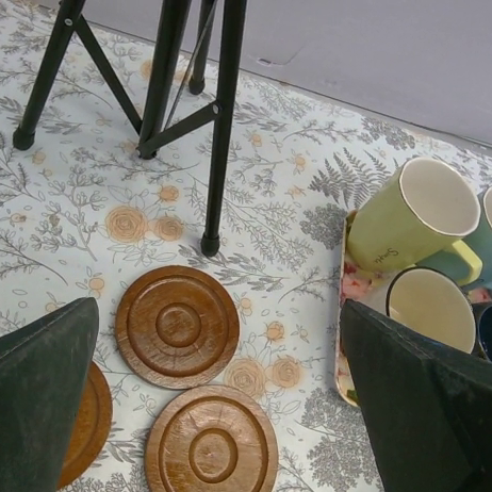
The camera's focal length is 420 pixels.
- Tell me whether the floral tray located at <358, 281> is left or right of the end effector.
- Right
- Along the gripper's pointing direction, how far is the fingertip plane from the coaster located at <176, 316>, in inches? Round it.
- About 5 inches
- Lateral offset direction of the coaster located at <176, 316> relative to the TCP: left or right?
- Left
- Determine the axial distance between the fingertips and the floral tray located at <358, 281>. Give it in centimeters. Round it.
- About 18 centimeters
